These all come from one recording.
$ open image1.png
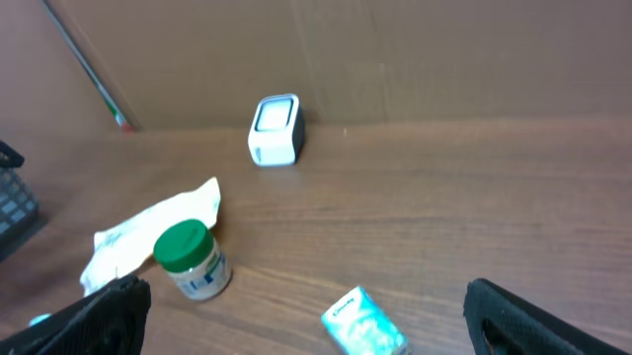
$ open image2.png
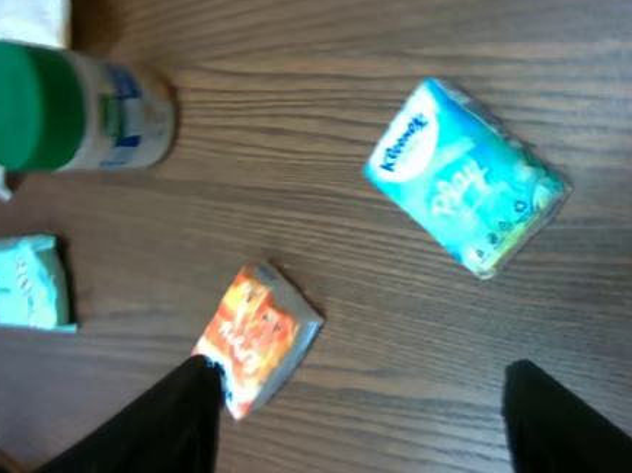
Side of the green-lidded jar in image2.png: left.
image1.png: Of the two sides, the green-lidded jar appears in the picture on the left.
